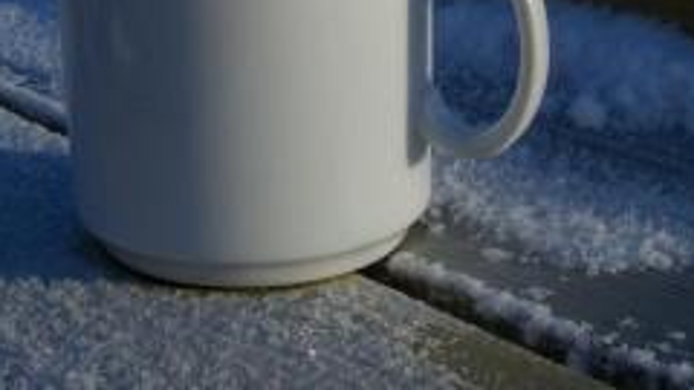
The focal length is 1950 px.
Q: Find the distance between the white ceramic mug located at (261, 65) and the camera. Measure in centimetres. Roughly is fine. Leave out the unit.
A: 41
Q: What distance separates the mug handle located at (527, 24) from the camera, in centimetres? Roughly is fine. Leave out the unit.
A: 42
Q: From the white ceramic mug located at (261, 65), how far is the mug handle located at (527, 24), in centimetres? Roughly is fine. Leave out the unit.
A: 6
